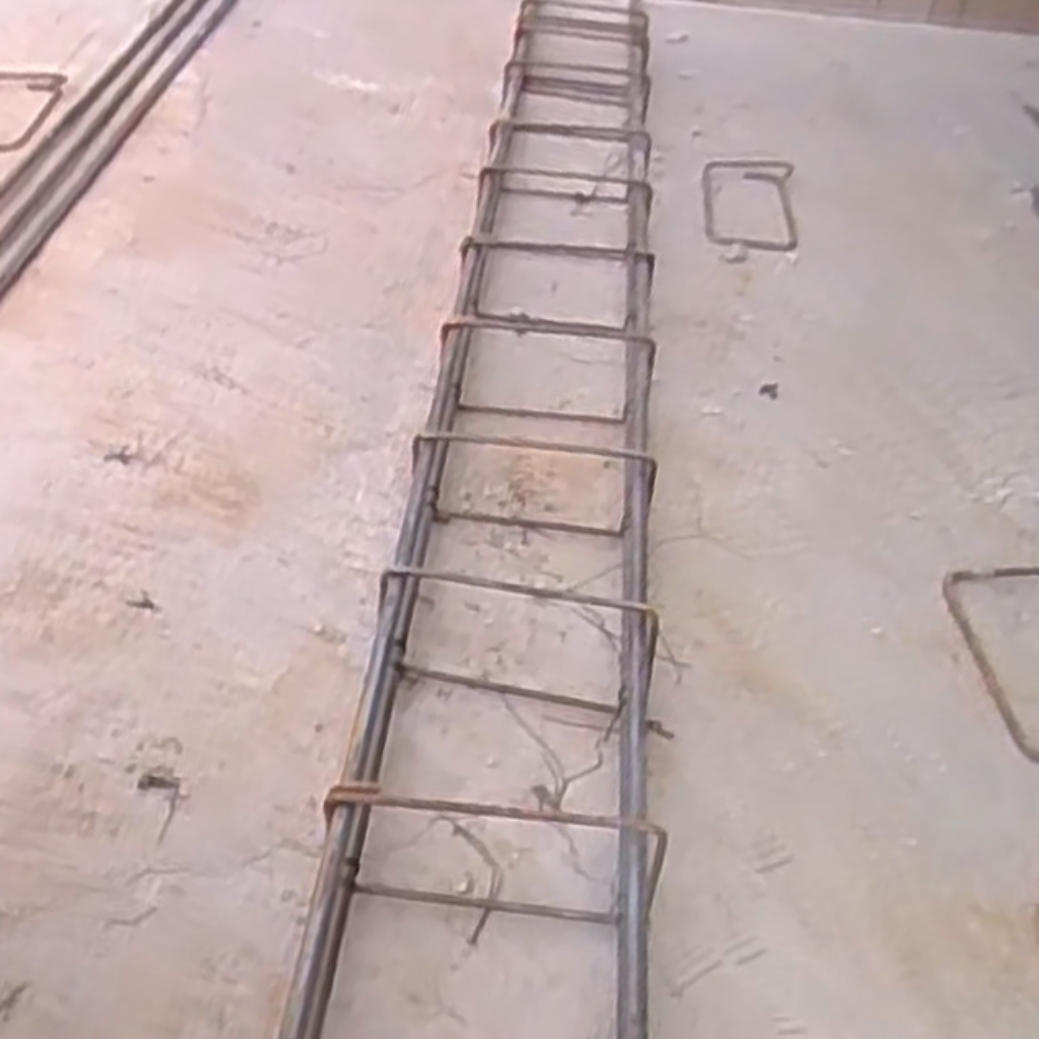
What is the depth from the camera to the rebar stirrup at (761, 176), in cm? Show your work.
Opposite edges: (703, 214), (794, 214)
Physical size parallel to the image plane ≈ 8.8 cm
Size in the image = 794 - 703 = 91 px
Focal length ≈ 1240 px
Depth = focal length · physical size / size in the image = 1240 · 8.8 / 91 = 119.9 cm
